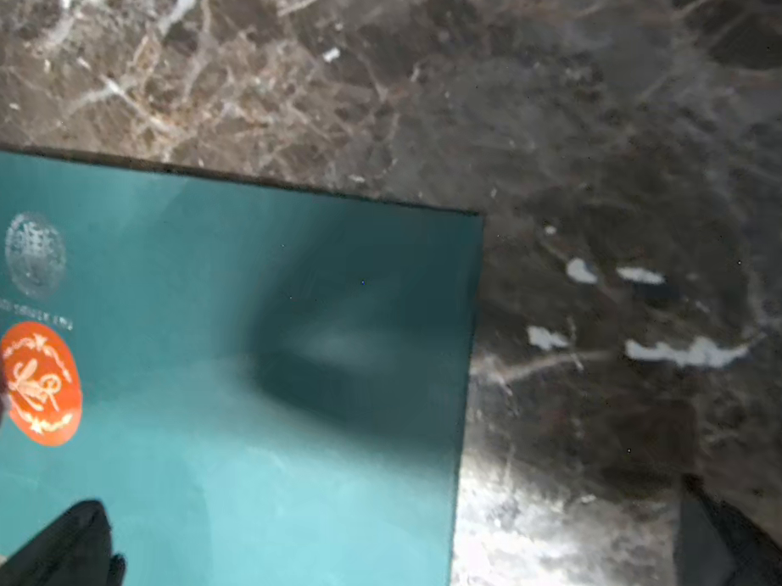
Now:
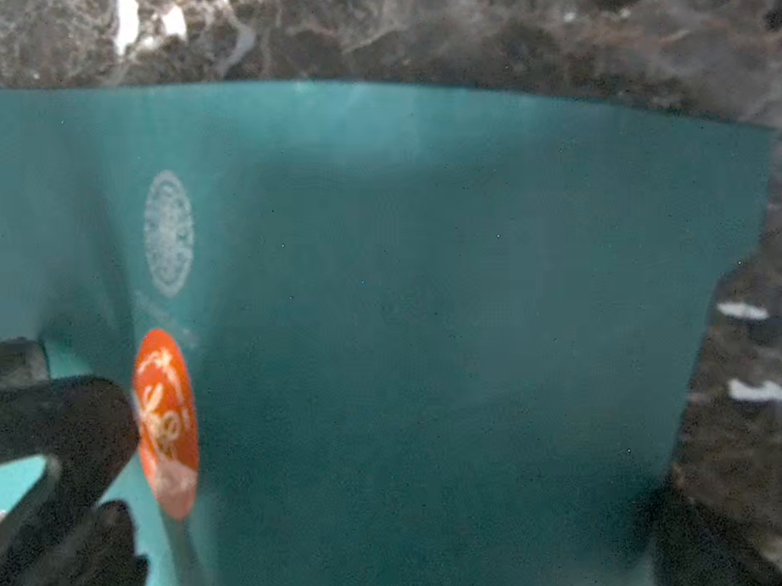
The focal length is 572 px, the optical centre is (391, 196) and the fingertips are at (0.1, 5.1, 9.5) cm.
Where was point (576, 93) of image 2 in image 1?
[495, 63]
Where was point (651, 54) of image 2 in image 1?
[565, 27]
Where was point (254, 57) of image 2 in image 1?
[194, 15]
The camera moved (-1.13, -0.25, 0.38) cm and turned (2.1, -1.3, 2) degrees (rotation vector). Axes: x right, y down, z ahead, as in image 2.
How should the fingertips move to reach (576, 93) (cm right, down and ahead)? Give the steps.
In image 1: (495, 63)
Lens distortion: small
Corrected for the turn = (495, 63) rotated by (-2.1, 1.3, -2) degrees = (503, 81)
Parallax in x = 503 − 576 = -73 px
Pixels from centre = 503 − 391 = 112 px
Depth = (focal length × move right − pixels from centre × move ahead) ÷ parallax = (572 × (-1.13) − 112 × 0.38) ÷ (-73) = (-646.36 − 42.56) ÷ (-73) = -688.92 ÷ (-73) = 9.4 cm
Right of the camera = (x − centre x) × depth ÷ focal length = (576 − 391) × 9.4 ÷ 572 = 3.0 cm
Down from the camera = (y − centre y) × depth ÷ focal length = (93 − 196) × 9.4 ÷ 572 = -1.7 cm
From the fingertips = (right, down, depth) − fingertips = (3.0, -1.7, 9.4) − (0.1, 5.1, 9.5) = (2.9, -6.8, -0.1) cm
Between the fingers? no
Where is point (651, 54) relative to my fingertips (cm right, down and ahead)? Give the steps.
In image 1: (565, 27)
Lens distortion: small
Corrected for the turn = (565, 27) rotated by (-2.1, 1.3, -2) degrees = (572, 42)
Parallax in x = 572 − 651 = -79 px
Pixels from centre = 572 − 391 = 181 px
Depth = (focal length × move right − pixels from centre × move ahead) ÷ parallax = (572 × (-1.13) − 181 × 0.38) ÷ (-79) = (-646.36 − 68.78) ÷ (-79) = -715.14 ÷ (-79) = 9.1 cm
Right of the camera = (x − centre x) × depth ÷ focal length = (651 − 391) × 9.1 ÷ 572 = 4.1 cm
Down from the camera = (y − centre y) × depth ÷ focal length = (54 − 196) × 9.1 ÷ 572 = -2.3 cm
From the fingertips = (right, down, depth) − fingertips = (4.1, -2.3, 9.1) − (0.1, 5.1, 9.5) = (4.0, -7.4, -0.4) cm
Between the fingers? no
